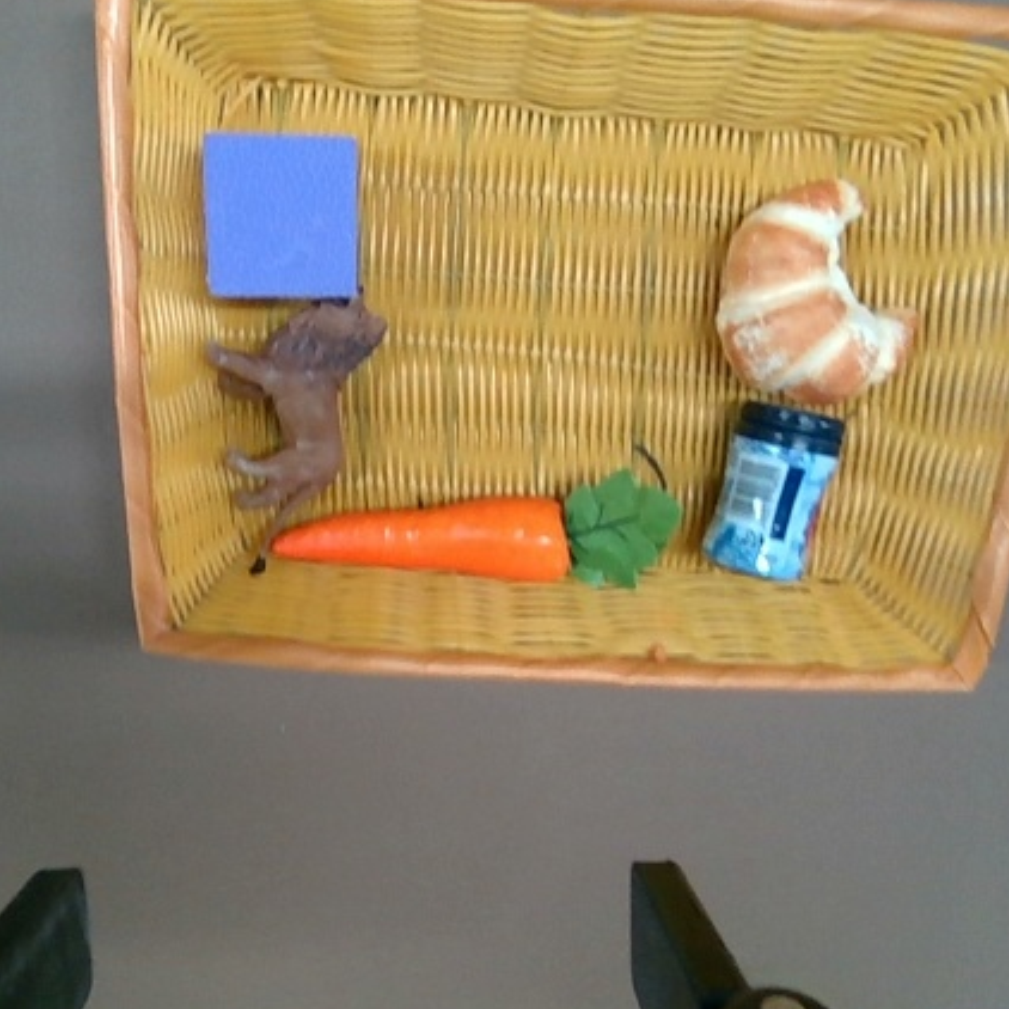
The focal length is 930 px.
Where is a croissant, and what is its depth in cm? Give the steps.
Pixel: (792, 323)
Edge pixels: (760, 208), (850, 395)
Span in the image = √((850 − 760)² + (395 − 208)²) = 208 px
Actual span ≈ 9.2 cm
Distance = focal length × actual span ÷ span in the image = 930 × 9.2 ÷ 208 = 41.1 cm
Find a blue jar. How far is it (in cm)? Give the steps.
Pixel: (783, 460)
Edge pixels: (751, 575), (796, 409)
Span in the image = √((796 − 751)² + (575 − 409)²) = 172 px
Actual span ≈ 7.8 cm
Distance = focal length × actual span ÷ span in the image = 930 × 7.8 ÷ 172 = 42.2 cm
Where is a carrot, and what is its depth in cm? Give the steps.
Pixel: (510, 539)
Edge pixels: (276, 539), (567, 539)
Span in the image = 567 − 276 = 291 px
Actual span ≈ 13.9 cm
Distance = focal length × actual span ÷ span in the image = 930 × 13.9 ÷ 291 = 44.4 cm
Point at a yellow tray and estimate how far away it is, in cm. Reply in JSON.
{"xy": [570, 132], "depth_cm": 41.9}
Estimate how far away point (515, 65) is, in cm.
38.5
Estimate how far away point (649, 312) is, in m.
0.442
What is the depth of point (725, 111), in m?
0.408
